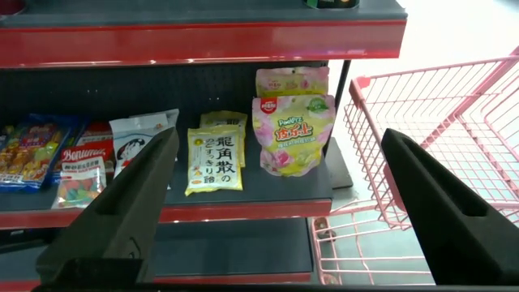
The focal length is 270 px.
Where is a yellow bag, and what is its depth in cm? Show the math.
Pixel: (213, 169)
Endpoints: (188, 161), (238, 158)
Size in pixels = √((238 − 188)² + (161 − 158)²) = 50 px
Real size ≈ 12.1 cm
Distance from the camera = focal length × real size / size in pixels = 270 × 12.1 / 50 = 65.3 cm
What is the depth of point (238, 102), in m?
0.737
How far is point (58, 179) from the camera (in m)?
0.633
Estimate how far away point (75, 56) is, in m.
0.279
